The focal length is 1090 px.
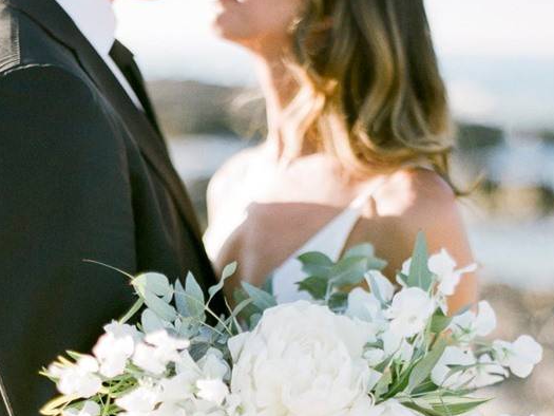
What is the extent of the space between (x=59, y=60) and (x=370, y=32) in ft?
4.94

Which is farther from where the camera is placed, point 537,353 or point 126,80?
point 126,80

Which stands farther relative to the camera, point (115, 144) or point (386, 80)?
point (386, 80)

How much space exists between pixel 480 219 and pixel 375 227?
12.8 m

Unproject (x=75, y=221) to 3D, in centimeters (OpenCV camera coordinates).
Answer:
(-35, 2, 189)

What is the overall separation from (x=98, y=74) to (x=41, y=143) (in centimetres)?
37

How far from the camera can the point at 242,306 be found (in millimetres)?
2014

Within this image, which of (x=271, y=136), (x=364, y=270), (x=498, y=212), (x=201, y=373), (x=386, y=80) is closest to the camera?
(x=201, y=373)

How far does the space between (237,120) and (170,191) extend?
15.1m

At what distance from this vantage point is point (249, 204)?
3720mm

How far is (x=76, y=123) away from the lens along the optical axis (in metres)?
1.92

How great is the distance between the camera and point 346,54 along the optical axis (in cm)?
336

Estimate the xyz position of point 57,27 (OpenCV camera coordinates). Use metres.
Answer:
(-0.43, -0.36, 2.16)

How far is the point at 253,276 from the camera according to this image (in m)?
3.30

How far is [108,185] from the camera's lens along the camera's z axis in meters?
1.93

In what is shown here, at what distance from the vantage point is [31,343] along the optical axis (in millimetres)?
1912

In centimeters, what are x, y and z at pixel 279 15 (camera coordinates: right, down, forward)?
(1, -61, 348)

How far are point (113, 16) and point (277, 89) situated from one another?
135 cm

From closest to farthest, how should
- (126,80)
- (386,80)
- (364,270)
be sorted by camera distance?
(364,270) → (126,80) → (386,80)

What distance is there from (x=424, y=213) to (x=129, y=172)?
1.22m

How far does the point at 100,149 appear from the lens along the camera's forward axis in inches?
76.1

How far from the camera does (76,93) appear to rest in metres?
1.94

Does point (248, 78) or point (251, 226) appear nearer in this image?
point (251, 226)
